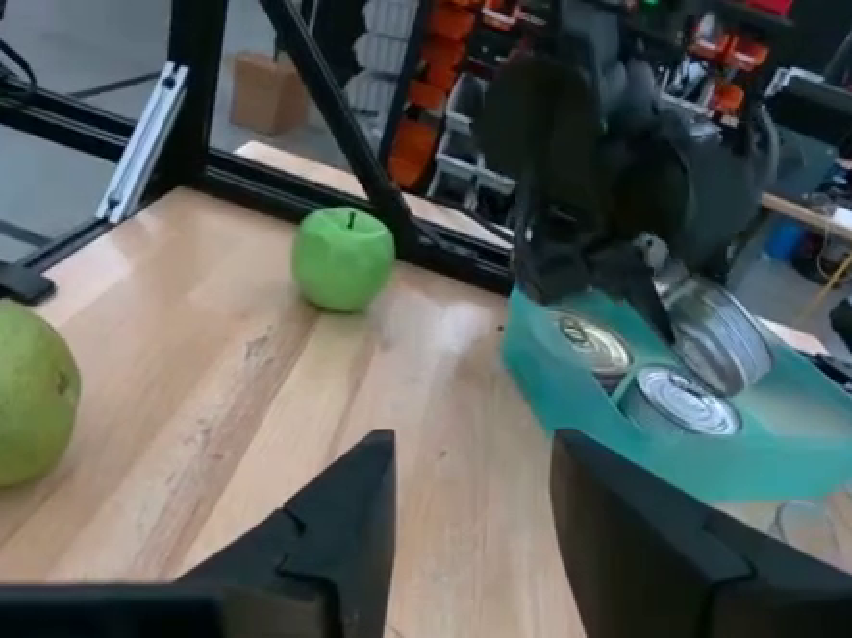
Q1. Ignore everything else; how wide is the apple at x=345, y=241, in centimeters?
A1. 7.5 centimeters

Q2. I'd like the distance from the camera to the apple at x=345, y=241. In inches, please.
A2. 17.9 inches

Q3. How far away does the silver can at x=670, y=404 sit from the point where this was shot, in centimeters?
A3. 44.3 centimeters

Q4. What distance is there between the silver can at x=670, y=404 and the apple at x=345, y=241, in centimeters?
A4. 26.1 centimeters

